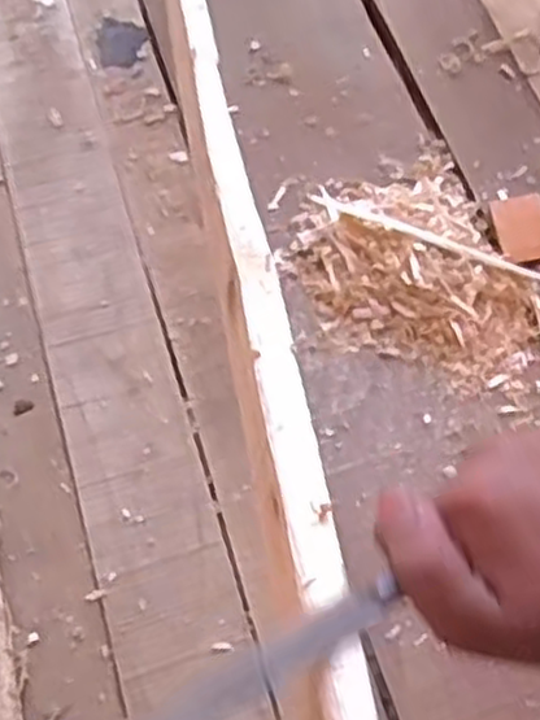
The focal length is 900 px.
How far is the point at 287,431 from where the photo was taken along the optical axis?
366mm

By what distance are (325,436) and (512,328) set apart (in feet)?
0.532

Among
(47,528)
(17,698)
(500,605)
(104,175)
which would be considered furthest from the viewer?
(104,175)

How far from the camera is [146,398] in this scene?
66.1 centimetres

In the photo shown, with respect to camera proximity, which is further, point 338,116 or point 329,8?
point 329,8

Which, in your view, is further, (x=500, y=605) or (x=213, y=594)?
(x=213, y=594)

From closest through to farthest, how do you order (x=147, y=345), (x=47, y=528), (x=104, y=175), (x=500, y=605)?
1. (x=500, y=605)
2. (x=47, y=528)
3. (x=147, y=345)
4. (x=104, y=175)

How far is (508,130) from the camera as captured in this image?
30.42 inches

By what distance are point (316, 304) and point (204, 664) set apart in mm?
280

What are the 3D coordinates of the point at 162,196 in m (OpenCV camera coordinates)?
(-0.082, -0.126, 0.764)

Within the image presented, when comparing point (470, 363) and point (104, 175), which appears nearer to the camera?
point (470, 363)

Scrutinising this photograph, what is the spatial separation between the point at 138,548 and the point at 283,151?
1.189ft

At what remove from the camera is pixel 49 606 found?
58.1cm

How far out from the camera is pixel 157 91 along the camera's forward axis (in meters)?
0.837

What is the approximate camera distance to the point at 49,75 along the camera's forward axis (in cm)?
85.7

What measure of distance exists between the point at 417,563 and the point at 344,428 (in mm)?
325

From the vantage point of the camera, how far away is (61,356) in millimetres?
692

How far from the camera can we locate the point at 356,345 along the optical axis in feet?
2.185

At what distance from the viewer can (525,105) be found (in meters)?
0.791

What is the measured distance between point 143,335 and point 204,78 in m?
0.194

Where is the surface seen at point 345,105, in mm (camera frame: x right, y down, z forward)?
(68, -214, 809)

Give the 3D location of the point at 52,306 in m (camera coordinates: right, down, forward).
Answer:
(-0.160, -0.036, 0.716)

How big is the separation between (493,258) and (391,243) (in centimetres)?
7.8
